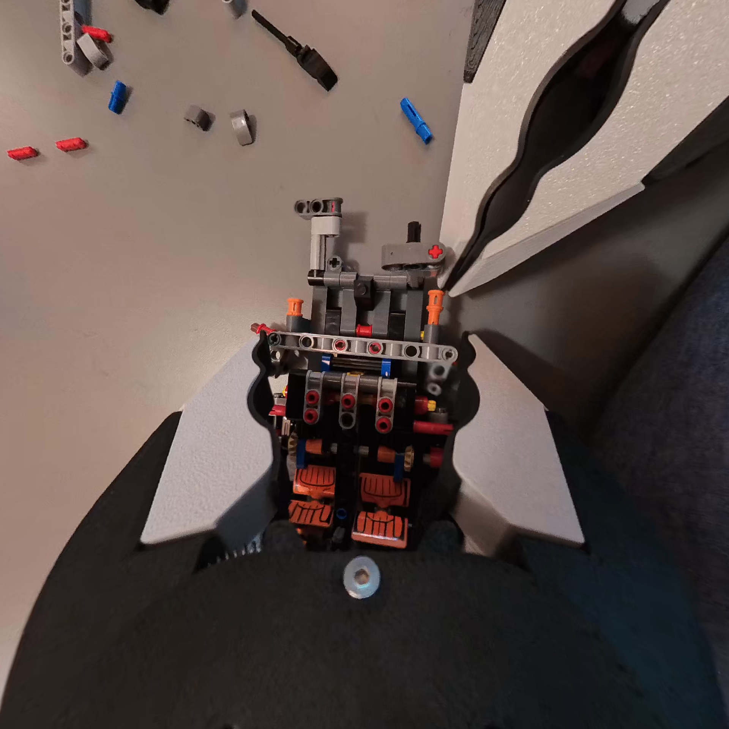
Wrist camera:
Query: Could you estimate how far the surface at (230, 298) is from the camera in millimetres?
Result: 172 mm
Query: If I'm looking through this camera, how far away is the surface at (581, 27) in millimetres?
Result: 76 mm
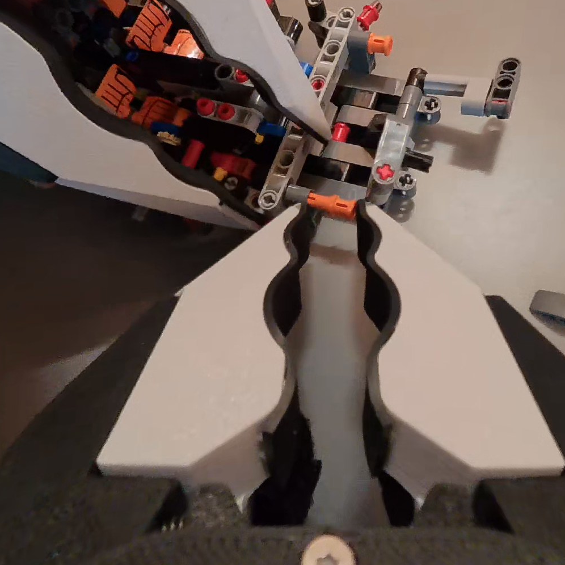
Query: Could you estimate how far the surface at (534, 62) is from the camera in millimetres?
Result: 171 mm
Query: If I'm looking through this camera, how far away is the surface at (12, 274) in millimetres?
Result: 204 mm
